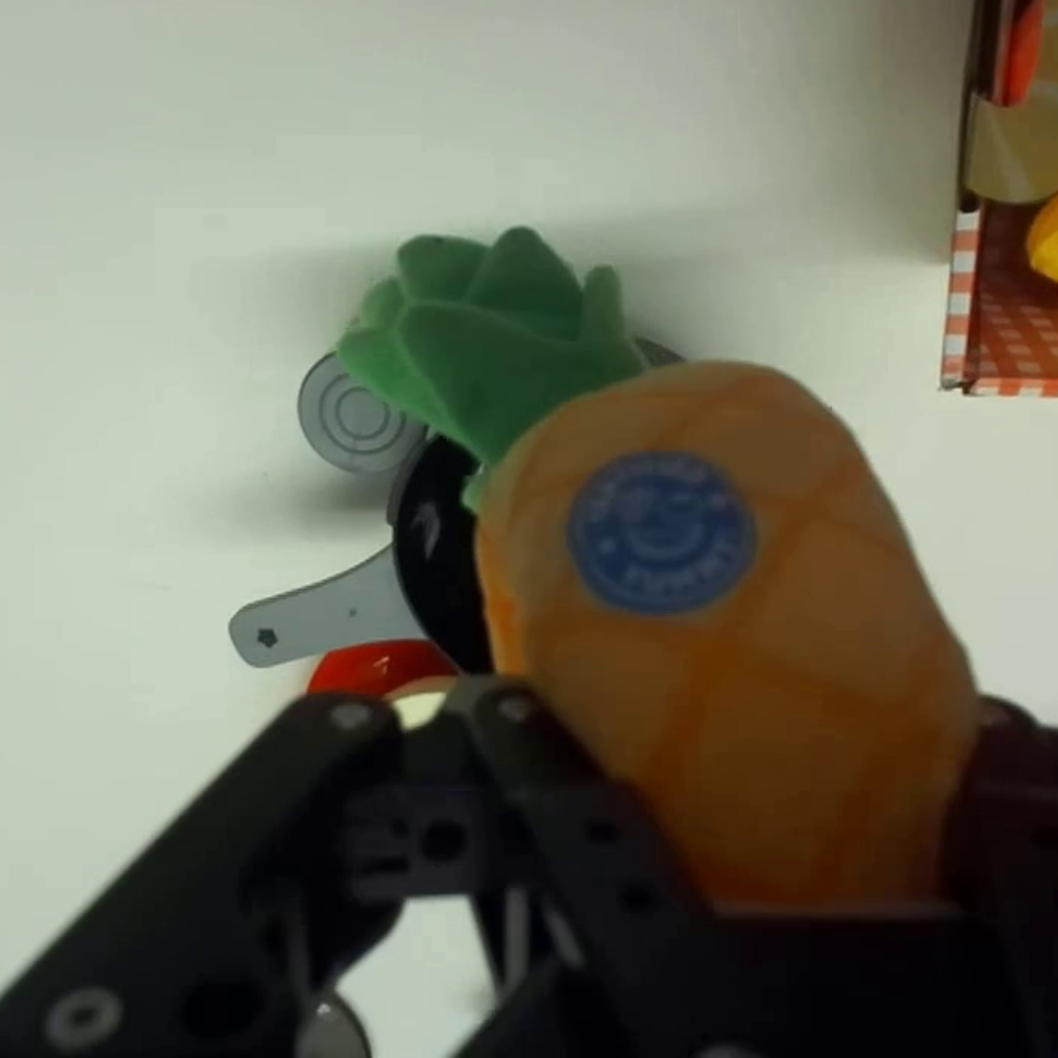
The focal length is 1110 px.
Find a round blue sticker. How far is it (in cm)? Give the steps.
Pixel: (659, 513)
Edge pixels: (569, 548), (753, 518)
Apparent size = sqrt((753 - 569)^2 + (548 - 518)^2) = 186 px
Actual size ≈ 2.2 cm
Distance from the camera = focal length * actual size / apparent size = 1110 * 2.2 / 186 = 13.1 cm
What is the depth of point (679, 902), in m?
0.088
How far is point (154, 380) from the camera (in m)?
0.431
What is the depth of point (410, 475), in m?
0.355
